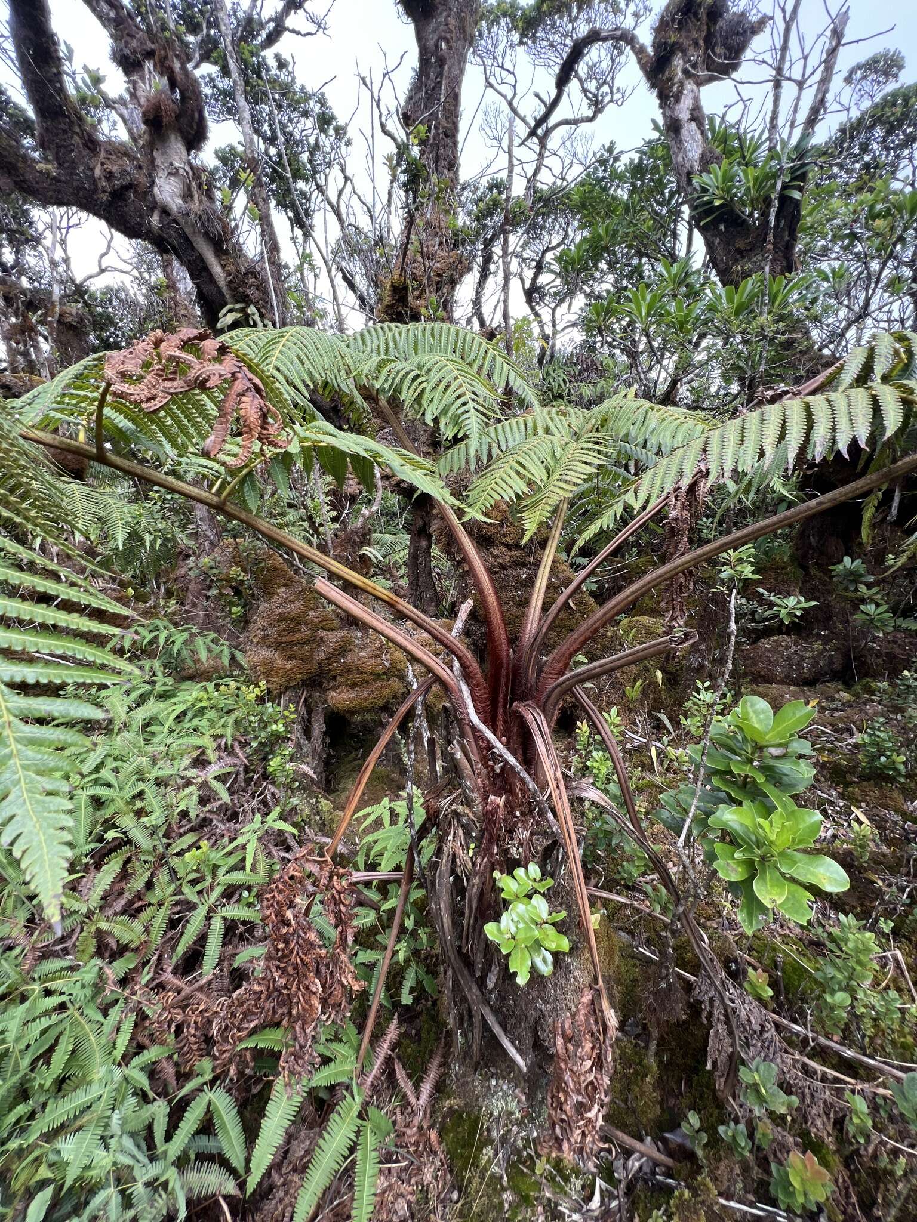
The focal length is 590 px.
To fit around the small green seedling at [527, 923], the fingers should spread 109 millimeters.
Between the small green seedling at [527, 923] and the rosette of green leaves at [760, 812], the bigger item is the rosette of green leaves.
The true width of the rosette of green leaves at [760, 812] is 198 millimeters.
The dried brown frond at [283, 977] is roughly 135 millimeters across.
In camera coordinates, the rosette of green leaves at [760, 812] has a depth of 854 millimeters.
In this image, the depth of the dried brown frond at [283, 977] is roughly 772 millimeters.
